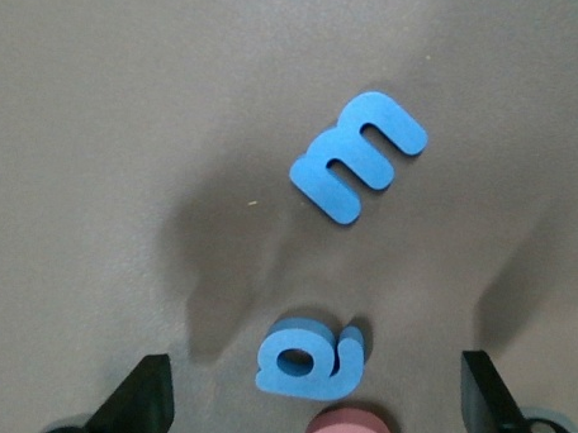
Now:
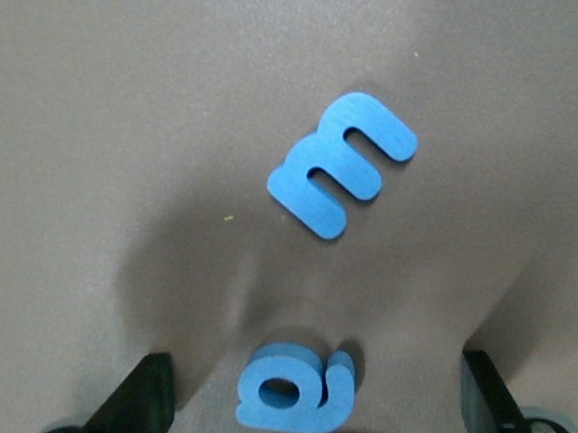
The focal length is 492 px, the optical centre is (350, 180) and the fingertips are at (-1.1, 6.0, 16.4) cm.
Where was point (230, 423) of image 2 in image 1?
[249, 389]
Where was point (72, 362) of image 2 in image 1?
[105, 332]
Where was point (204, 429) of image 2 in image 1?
[225, 394]
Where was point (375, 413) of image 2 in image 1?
[382, 382]
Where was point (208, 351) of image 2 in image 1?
[231, 323]
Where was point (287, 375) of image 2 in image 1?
[303, 347]
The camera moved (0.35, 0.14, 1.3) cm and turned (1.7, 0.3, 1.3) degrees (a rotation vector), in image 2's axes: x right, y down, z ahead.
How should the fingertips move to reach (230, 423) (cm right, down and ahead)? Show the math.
Same point in image 1: (249, 389)
Lens distortion: small
Corrected for the turn = (249, 389) rotated by (-1.7, -0.3, -1.3) degrees = (250, 409)
Parallax in x = 250 − 230 = 20 px
Pixels from centre = 250 − 350 = -100 px
Depth = (focal length × move right − pixels from centre × move ahead) ÷ parallax = (492 × 0.35 − (-100) × 1.3) ÷ 20 = (172.2 − (-130)) ÷ 20 = 302.2 ÷ 20 = 15.1 cm
Right of the camera = (x − centre x) × depth ÷ focal length = (230 − 350) × 15.1 ÷ 492 = -3.7 cm
Down from the camera = (y − centre y) × depth ÷ focal length = (423 − 180) × 15.1 ÷ 492 = 7.5 cm
From the fingertips = (right, down, depth) − fingertips = (-3.7, 7.5, 15.1) − (-1.1, 6.0, 16.4) = (-2.6, 1.5, -1.3) cm
If I closed now, would that point be between the fingertips? maybe
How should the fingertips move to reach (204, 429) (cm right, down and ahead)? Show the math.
Same point in image 1: (225, 394)
Lens distortion: small
Corrected for the turn = (225, 394) rotated by (-1.7, -0.3, -1.3) degrees = (226, 415)
Parallax in x = 226 − 204 = 22 px
Pixels from centre = 226 − 350 = -124 px
Depth = (focal length × move right − pixels from centre × move ahead) ÷ parallax = (492 × 0.35 − (-124) × 1.3) ÷ 22 = (172.2 − (-161.2)) ÷ 22 = 333.4 ÷ 22 = 15.2 cm
Right of the camera = (x − centre x) × depth ÷ focal length = (204 − 350) × 15.2 ÷ 492 = -4.5 cm
Down from the camera = (y − centre y) × depth ÷ focal length = (429 − 180) × 15.2 ÷ 492 = 7.7 cm
From the fingertips = (right, down, depth) − fingertips = (-4.5, 7.7, 15.2) − (-1.1, 6.0, 16.4) = (-3.4, 1.7, -1.2) cm
If I closed now, would that point be between the fingertips? maybe
